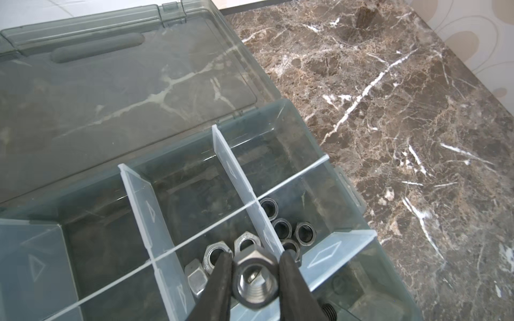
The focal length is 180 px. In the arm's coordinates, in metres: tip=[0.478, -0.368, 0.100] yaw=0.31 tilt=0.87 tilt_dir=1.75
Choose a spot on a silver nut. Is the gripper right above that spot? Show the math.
Silver nut: pixel (197, 276)
Where the gripper would land: (255, 261)
Error right in the picture ≈ -0.035 m
Error up in the picture ≈ -0.014 m
Picture right, in the arm's axes = (cos(yaw), sin(yaw)) = (cos(0.31), sin(0.31)) = (0.952, 0.305)
Picture up, in the arm's axes = (-sin(yaw), cos(yaw)) = (-0.305, 0.952)
Move = error right × picture right + error up × picture up = -0.035 × (0.952, 0.305) + (-0.014) × (-0.305, 0.952) = (-0.029, -0.024) m
Target = tip + move = (0.478, -0.368) + (-0.029, -0.024) = (0.449, -0.392) m
Distance to move = √((-0.029)² + (-0.024)²) = 0.038 m
Lined up (within 0.02 m)? 0.038 ≥ 0.02, so no
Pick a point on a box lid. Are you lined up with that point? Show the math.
Box lid: pixel (115, 80)
Where the gripper would land: (255, 261)
Error right in the picture ≈ -0.149 m
Error up in the picture ≈ 0.165 m
Picture right, in the arm's axes = (cos(yaw), sin(yaw)) = (cos(0.31), sin(0.31)) = (0.952, 0.305)
Picture up, in the arm's axes = (-sin(yaw), cos(yaw)) = (-0.305, 0.952)
Move = error right × picture right + error up × picture up = -0.149 × (0.952, 0.305) + 0.165 × (-0.305, 0.952) = (-0.192, 0.112) m
Target = tip + move = (0.478, -0.368) + (-0.192, 0.112) = (0.286, -0.256) m
Distance to move = √((-0.192)² + 0.112²) = 0.222 m
Lined up (within 0.02 m)? 0.222 ≥ 0.02, so no
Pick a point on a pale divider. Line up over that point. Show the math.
Pale divider: pixel (340, 246)
Where the gripper would land: (255, 261)
Error right in the picture ≈ 0.076 m
Error up in the picture ≈ 0.006 m
Picture right, in the arm's axes = (cos(yaw), sin(yaw)) = (cos(0.31), sin(0.31)) = (0.952, 0.305)
Picture up, in the arm's axes = (-sin(yaw), cos(yaw)) = (-0.305, 0.952)
Move = error right × picture right + error up × picture up = 0.076 × (0.952, 0.305) + 0.006 × (-0.305, 0.952) = (0.071, 0.029) m
Target = tip + move = (0.478, -0.368) + (0.071, 0.029) = (0.549, -0.339) m
Distance to move = √(0.071² + 0.029²) = 0.077 m
Lined up before the move (within 0.02 m)? 0.077 ≥ 0.02, so no
